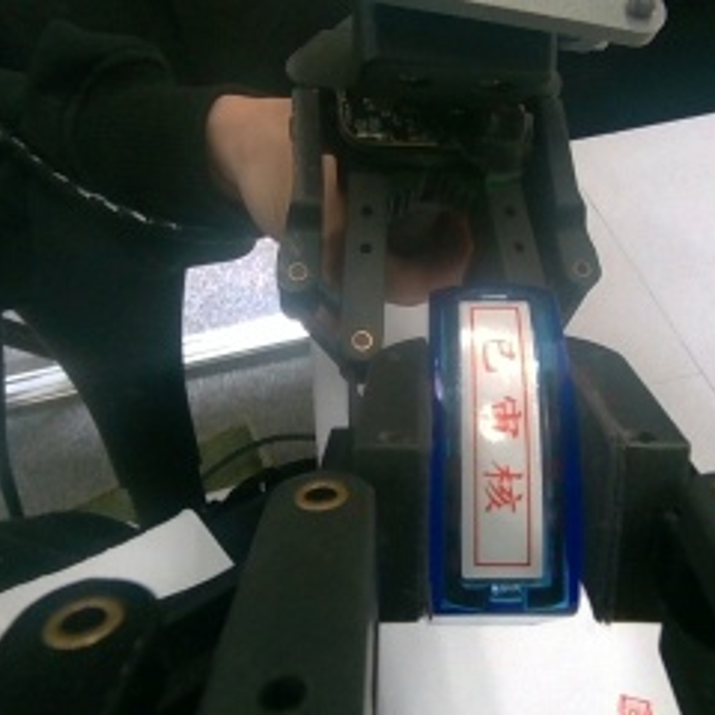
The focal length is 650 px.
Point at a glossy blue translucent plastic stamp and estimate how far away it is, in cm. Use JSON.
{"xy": [507, 439], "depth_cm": 8.6}
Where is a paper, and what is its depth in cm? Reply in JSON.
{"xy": [174, 558], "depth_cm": 31.5}
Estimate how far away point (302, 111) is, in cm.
16.0
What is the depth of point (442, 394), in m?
0.089
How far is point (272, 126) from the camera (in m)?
0.219
